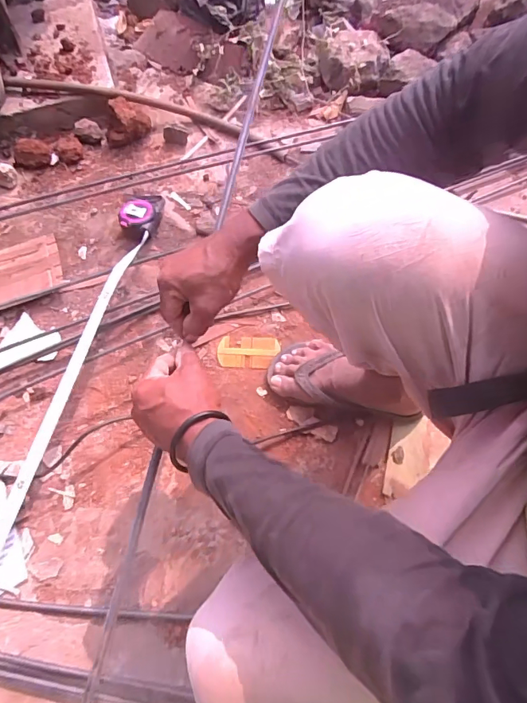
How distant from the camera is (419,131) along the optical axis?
0.360 m

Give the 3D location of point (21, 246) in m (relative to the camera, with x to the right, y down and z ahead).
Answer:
(-0.444, -0.200, 0.815)

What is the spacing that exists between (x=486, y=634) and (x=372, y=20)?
1.122 meters

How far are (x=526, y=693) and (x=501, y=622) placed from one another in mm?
37

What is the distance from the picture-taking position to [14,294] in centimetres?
78.3

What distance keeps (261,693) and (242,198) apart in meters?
0.748

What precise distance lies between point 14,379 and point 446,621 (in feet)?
2.351

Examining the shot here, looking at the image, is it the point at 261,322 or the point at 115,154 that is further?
the point at 115,154

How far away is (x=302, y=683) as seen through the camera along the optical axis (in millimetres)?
364

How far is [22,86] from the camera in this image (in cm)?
86.0

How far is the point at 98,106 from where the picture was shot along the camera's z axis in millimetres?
904

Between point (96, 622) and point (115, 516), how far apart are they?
127 millimetres

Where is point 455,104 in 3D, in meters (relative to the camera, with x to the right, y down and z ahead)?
(0.149, -0.194, 0.338)

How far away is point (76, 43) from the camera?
933 millimetres

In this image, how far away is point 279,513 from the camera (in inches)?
13.14

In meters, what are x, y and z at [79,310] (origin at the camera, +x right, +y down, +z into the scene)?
(-0.326, -0.079, 0.796)

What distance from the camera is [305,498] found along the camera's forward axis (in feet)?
1.108

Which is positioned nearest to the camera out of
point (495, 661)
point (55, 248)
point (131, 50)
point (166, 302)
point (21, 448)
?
point (495, 661)

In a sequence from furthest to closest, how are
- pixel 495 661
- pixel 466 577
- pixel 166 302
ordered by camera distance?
pixel 166 302 > pixel 466 577 > pixel 495 661

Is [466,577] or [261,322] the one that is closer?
[466,577]

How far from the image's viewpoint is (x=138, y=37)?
1.011 meters

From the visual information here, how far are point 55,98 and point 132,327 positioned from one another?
0.507 meters

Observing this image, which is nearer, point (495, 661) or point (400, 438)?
point (495, 661)
